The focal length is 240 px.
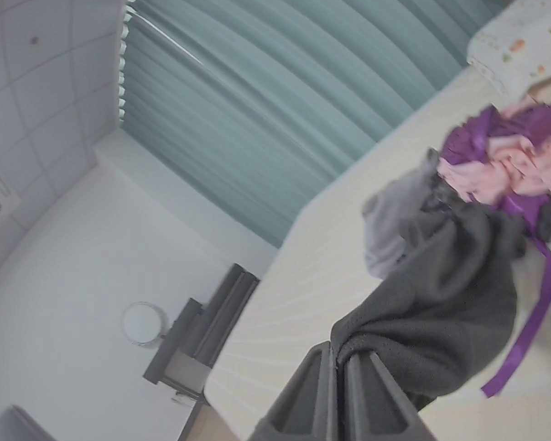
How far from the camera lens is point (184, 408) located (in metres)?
2.300

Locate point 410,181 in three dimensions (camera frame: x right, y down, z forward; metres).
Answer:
(0.274, -0.082, 0.430)

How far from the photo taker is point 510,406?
121mm

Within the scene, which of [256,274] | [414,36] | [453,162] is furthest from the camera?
[256,274]

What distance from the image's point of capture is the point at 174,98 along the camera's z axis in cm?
217.1

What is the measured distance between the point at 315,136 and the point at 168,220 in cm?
214.4

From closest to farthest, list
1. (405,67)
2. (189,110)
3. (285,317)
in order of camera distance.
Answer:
(285,317) → (405,67) → (189,110)

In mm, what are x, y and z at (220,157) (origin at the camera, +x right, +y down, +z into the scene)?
(-590, -648, 2463)

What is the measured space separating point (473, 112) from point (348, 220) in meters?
0.573

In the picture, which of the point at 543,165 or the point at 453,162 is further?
the point at 453,162

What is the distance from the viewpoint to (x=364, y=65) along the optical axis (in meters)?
1.220

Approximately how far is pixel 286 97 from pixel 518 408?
188.2 centimetres

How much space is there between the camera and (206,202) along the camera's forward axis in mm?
3115

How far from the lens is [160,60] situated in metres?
1.911

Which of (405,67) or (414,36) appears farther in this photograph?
(405,67)

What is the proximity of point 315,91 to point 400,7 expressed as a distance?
76.2cm

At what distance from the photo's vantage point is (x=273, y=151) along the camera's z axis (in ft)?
6.757

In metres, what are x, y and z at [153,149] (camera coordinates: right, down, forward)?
(-1.651, -0.908, 3.014)

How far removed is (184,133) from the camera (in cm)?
245.7

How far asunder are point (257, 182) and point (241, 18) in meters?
1.479

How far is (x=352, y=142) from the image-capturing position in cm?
163.1

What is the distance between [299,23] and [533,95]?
4.621ft

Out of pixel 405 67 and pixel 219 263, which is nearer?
pixel 405 67
